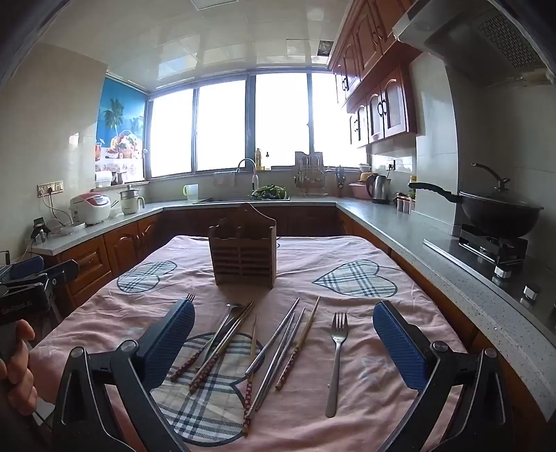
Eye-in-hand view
Input: Would a ruler show the slatted wooden utensil holder @ (x=242, y=242) as wider than 30cm?
Output: nope
Input: How far is the metal fork @ (x=340, y=328) from where the picture was taken?
Output: From the lens, the metal fork @ (x=340, y=328) is about 32.2cm away.
Input: From this vantage point, how far off is the slatted wooden utensil holder @ (x=242, y=242)?
Output: The depth at the slatted wooden utensil holder @ (x=242, y=242) is 45.5cm.
